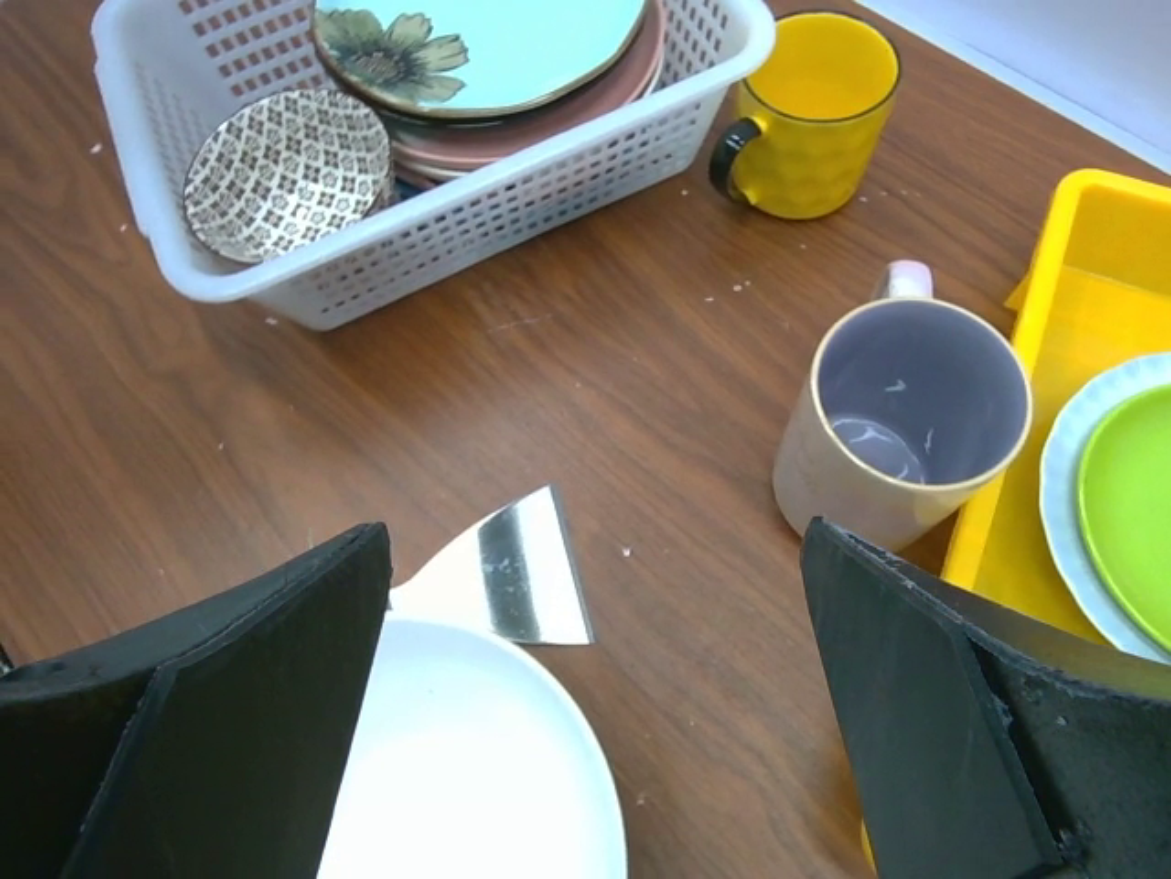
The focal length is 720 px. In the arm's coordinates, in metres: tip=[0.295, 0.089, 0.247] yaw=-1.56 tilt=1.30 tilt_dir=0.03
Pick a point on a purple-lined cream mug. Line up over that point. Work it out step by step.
Purple-lined cream mug: pixel (912, 412)
Going straight down, the gripper lands at: (631, 678)
Gap right in the picture ≈ 0.141 m
Gap up in the picture ≈ 0.116 m
Picture right, in the arm's axes = (cos(yaw), sin(yaw)) = (cos(-1.56), sin(-1.56)) = (0.011, -1.000)
Picture up, in the arm's axes = (-sin(yaw), cos(yaw)) = (1.000, 0.011)
Move = gap right · picture right + gap up · picture up = 0.141 · (0.011, -1.000) + 0.116 · (1.000, 0.011) = (0.118, -0.140) m
Target = tip + move = (0.295, 0.089) + (0.118, -0.140) = (0.413, -0.051) m
Distance to move = √(0.118² + (-0.140)²) = 0.183 m
Lined up already (within 0.02 m)? 0.183 ≥ 0.02, so no
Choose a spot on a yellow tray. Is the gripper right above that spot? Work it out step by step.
Yellow tray: pixel (1091, 301)
Going straight down, the gripper lands at: (631, 678)
Gap right in the picture ≈ 0.273 m
Gap up in the picture ≈ 0.206 m
Picture right, in the arm's axes = (cos(yaw), sin(yaw)) = (cos(-1.56), sin(-1.56)) = (0.011, -1.000)
Picture up, in the arm's axes = (-sin(yaw), cos(yaw)) = (1.000, 0.011)
Move = gap right · picture right + gap up · picture up = 0.273 · (0.011, -1.000) + 0.206 · (1.000, 0.011) = (0.209, -0.271) m
Target = tip + move = (0.295, 0.089) + (0.209, -0.271) = (0.504, -0.182) m
Distance to move = √(0.209² + (-0.271)²) = 0.342 m
Lined up (within 0.02 m)? 0.342 ≥ 0.02, so no
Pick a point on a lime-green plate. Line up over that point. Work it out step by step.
Lime-green plate: pixel (1124, 471)
Going straight down, the gripper lands at: (631, 678)
Gap right in the picture ≈ 0.245 m
Gap up in the picture ≈ 0.089 m
Picture right, in the arm's axes = (cos(yaw), sin(yaw)) = (cos(-1.56), sin(-1.56)) = (0.011, -1.000)
Picture up, in the arm's axes = (-sin(yaw), cos(yaw)) = (1.000, 0.011)
Move = gap right · picture right + gap up · picture up = 0.245 · (0.011, -1.000) + 0.089 · (1.000, 0.011) = (0.092, -0.244) m
Target = tip + move = (0.295, 0.089) + (0.092, -0.244) = (0.387, -0.155) m
Distance to move = √(0.092² + (-0.244)²) = 0.261 m
Lined up already (within 0.02 m)? 0.261 ≥ 0.02, so no
